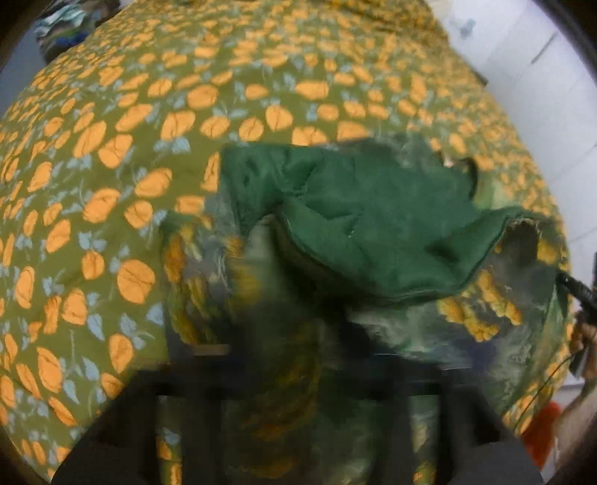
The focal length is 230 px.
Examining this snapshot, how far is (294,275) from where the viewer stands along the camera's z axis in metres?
0.132

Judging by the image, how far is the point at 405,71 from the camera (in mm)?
354

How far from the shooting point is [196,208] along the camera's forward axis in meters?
0.156

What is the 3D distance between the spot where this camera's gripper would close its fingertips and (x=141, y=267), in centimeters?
11.3

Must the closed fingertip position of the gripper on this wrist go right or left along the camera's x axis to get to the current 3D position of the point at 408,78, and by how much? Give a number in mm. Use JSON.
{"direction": "right", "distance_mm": 232}

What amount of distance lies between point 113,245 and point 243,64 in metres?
0.263

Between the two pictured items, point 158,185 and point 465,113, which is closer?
point 158,185

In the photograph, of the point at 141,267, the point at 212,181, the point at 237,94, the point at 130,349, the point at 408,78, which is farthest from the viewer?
the point at 408,78

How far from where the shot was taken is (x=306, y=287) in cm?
13.2

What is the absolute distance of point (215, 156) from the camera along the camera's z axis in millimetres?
172

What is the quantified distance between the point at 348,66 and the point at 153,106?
0.982 feet

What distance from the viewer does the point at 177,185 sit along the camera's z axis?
16.0 cm

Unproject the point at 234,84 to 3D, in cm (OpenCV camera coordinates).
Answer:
(-7.0, -18.5, 20.6)

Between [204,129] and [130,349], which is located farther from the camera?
[204,129]

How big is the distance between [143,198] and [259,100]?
0.494ft

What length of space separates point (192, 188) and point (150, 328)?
107 millimetres

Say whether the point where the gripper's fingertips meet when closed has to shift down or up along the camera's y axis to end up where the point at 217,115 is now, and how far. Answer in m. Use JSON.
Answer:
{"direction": "up", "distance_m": 0.163}

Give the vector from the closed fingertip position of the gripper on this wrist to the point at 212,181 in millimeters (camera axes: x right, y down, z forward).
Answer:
(-65, -87, 35)

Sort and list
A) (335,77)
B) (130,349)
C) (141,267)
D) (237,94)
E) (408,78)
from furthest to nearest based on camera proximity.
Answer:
(408,78) → (335,77) → (237,94) → (141,267) → (130,349)

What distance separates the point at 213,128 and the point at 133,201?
0.312 feet

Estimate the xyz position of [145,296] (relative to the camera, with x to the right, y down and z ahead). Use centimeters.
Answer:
(-10.5, 3.3, 13.3)

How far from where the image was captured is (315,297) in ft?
0.426

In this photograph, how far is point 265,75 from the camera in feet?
0.726

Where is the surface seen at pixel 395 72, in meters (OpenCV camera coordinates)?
(0.201, -0.359, 0.337)

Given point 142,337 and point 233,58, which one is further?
point 233,58

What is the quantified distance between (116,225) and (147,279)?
5.6cm

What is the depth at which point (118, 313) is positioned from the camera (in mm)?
123
